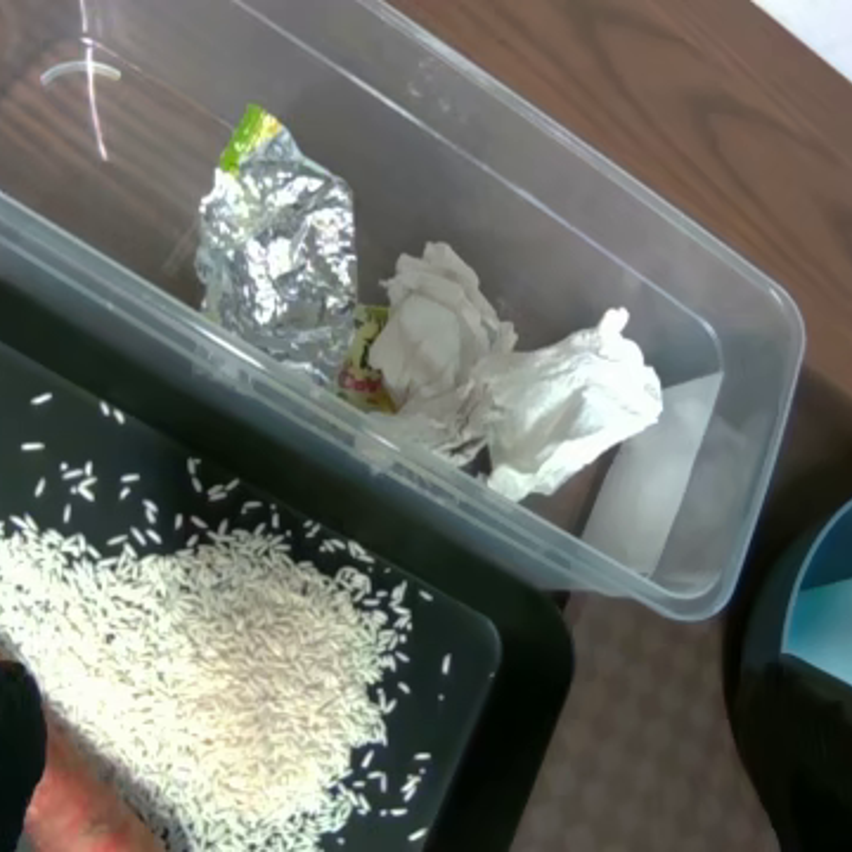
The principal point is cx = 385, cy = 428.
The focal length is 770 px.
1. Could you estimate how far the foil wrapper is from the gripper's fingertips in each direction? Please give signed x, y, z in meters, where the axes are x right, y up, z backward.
(-0.039, 0.116, -0.189)
